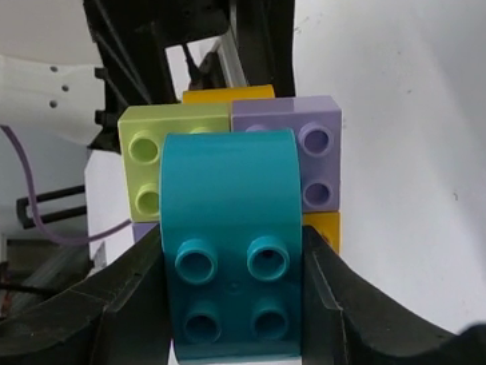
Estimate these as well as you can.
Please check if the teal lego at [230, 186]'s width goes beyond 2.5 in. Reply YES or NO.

NO

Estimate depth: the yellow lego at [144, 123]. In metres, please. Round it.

0.15

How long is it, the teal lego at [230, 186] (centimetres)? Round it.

5

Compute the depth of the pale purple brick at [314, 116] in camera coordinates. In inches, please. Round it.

6

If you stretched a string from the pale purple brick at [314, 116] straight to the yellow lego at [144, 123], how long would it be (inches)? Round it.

2

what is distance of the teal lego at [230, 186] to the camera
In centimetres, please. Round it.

12

